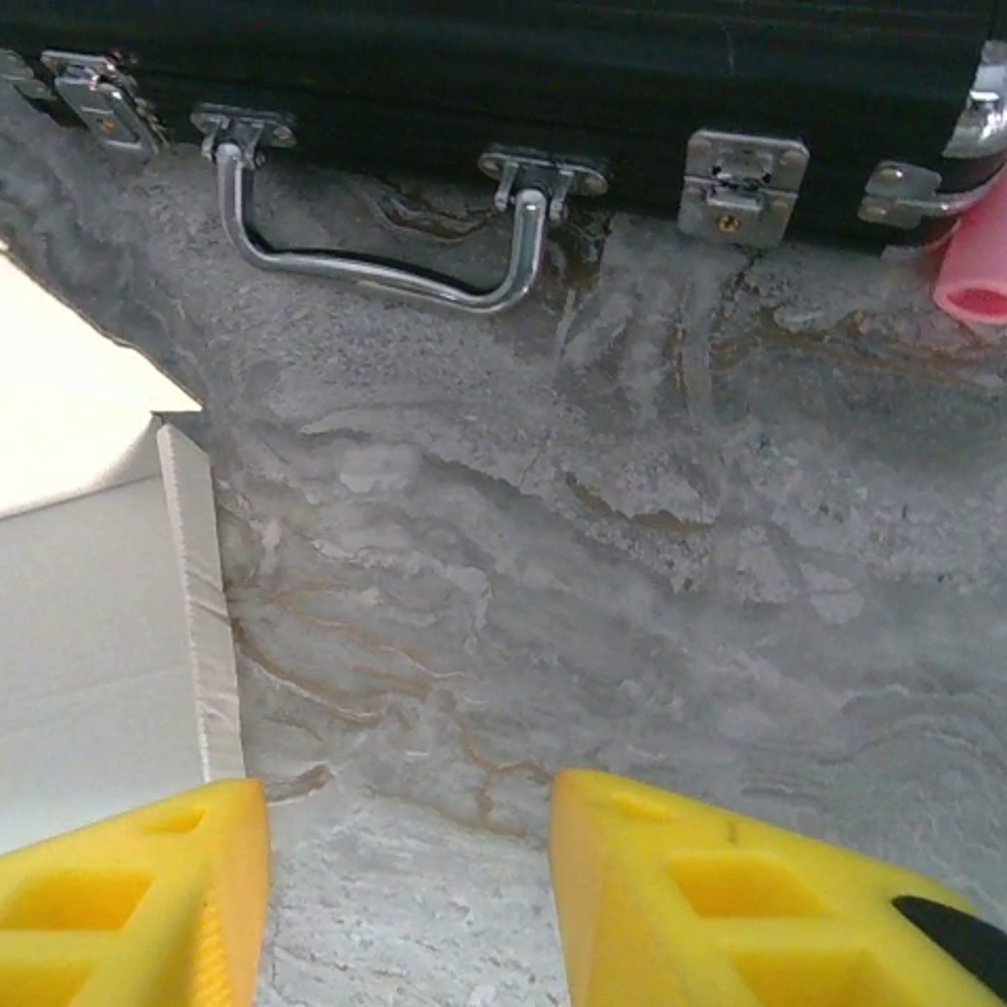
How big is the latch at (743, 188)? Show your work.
Actual size ≈ 2.6 cm
Edge pixels: (685, 181), (797, 196)
Size in pixels = √((797 − 685)² + (196 − 181)²) = 113 px
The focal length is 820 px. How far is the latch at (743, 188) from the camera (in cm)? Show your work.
Depth = focal length × actual size ÷ size in pixels = 820 × 2.6 ÷ 113 = 18.9 cm
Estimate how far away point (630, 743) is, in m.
0.20
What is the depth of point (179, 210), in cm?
28.3
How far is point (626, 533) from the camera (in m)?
0.22
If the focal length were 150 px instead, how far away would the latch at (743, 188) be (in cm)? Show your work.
Depth = focal length × actual size ÷ size in pixels = 150 × 2.6 ÷ 113 = 3.5 cm
